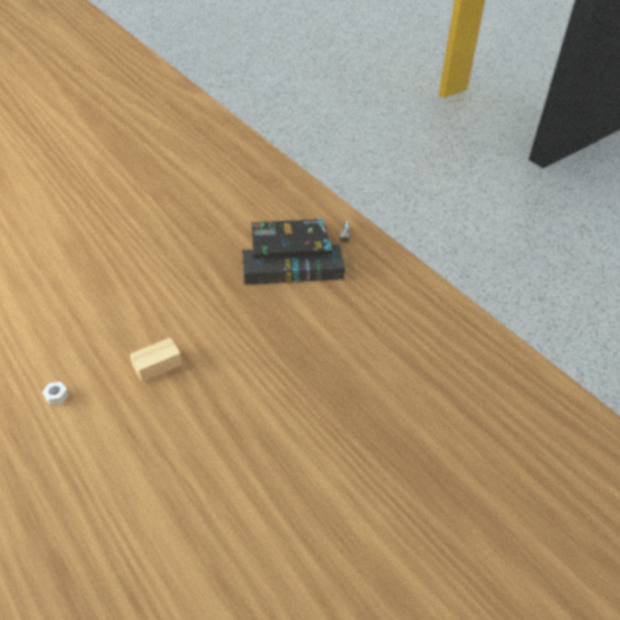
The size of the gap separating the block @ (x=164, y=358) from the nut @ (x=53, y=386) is 57 mm.
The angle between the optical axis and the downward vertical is 44°.
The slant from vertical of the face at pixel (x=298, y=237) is 74°.
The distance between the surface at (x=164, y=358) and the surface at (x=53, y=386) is 92 mm.
